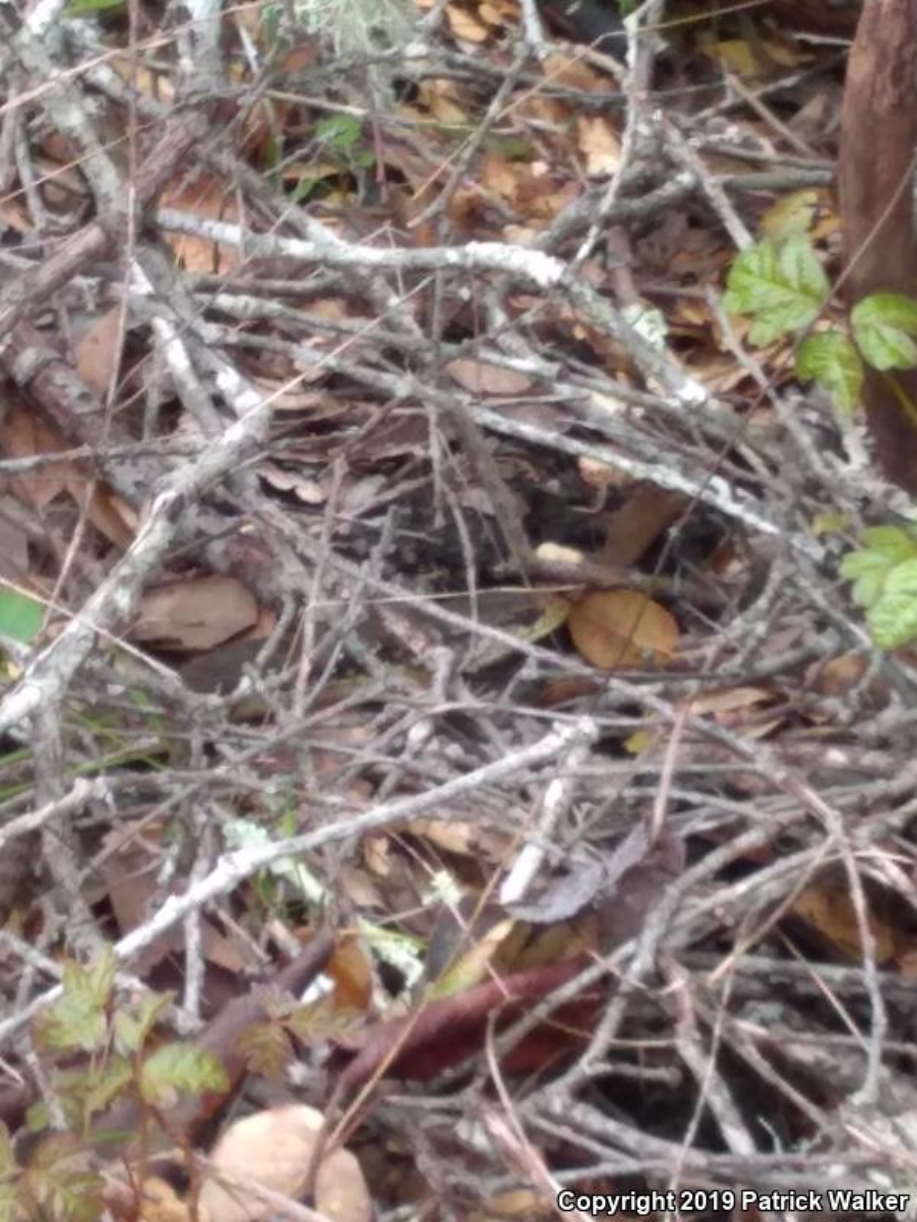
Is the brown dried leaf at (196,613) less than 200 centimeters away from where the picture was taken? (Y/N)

Y

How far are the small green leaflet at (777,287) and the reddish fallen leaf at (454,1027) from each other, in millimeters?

241 millimeters

